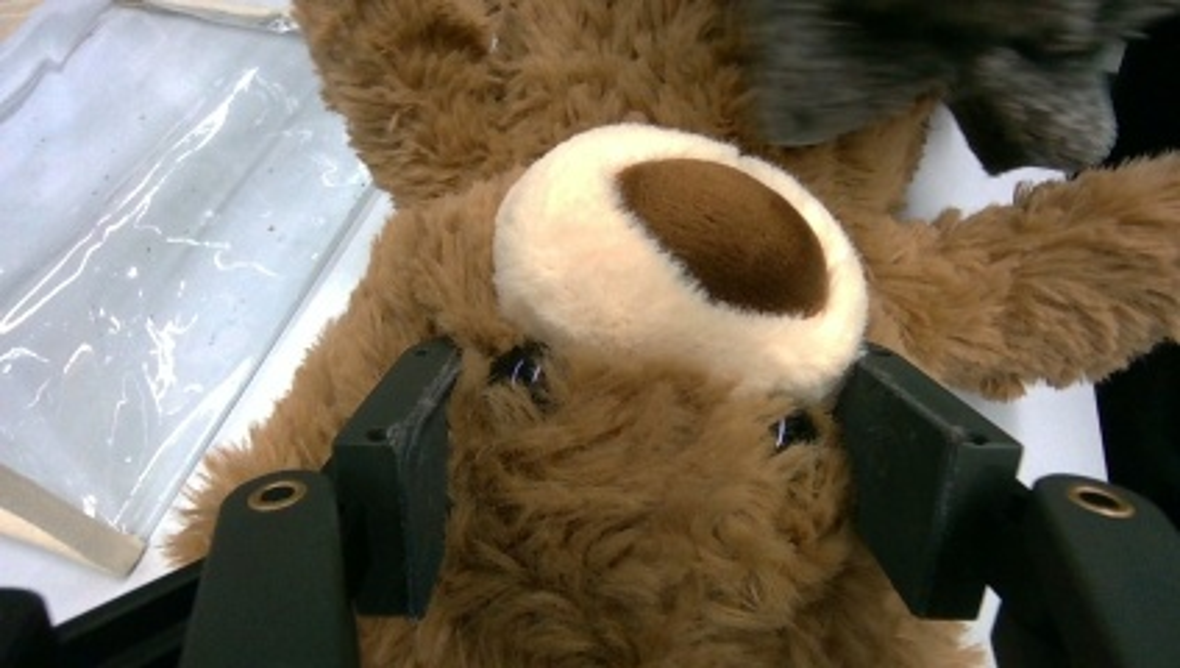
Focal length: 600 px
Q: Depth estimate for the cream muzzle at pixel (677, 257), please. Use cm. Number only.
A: 8.3
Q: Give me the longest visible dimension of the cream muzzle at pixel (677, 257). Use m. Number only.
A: 0.056
